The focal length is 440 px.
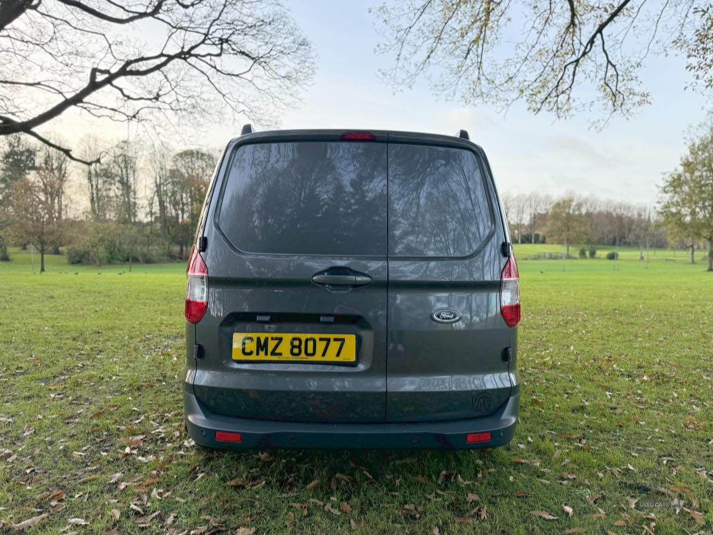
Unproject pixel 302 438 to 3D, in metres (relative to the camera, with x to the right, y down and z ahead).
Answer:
(-0.28, 0.88, 2.27)

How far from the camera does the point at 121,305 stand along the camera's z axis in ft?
38.3

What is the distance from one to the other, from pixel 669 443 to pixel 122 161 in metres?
20.9

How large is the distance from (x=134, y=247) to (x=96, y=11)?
3184 centimetres

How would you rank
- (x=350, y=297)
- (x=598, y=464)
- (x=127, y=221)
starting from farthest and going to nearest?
1. (x=127, y=221)
2. (x=598, y=464)
3. (x=350, y=297)

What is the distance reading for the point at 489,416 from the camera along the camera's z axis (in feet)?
7.88

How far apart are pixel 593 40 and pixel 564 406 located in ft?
24.9

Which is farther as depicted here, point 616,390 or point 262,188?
point 616,390

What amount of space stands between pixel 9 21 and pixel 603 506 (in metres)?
13.6

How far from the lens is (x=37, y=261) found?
43.7 meters

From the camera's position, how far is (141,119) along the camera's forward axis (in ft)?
44.3

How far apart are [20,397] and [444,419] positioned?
175 inches

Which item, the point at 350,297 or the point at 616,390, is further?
the point at 616,390

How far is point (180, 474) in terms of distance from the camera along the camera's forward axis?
2940 mm

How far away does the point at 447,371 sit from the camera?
7.70 ft

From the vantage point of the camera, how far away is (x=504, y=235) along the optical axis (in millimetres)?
2457

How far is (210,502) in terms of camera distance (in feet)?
8.52

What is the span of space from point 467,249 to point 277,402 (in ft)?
4.24

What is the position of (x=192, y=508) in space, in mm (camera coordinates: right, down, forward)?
(-947, 1391, 2541)

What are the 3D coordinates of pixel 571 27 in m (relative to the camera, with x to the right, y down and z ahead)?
(4.17, -4.66, 8.57)

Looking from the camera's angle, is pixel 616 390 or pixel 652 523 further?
pixel 616 390

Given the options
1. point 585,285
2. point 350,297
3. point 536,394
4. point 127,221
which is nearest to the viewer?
point 350,297

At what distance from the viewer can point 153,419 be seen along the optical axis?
391 cm
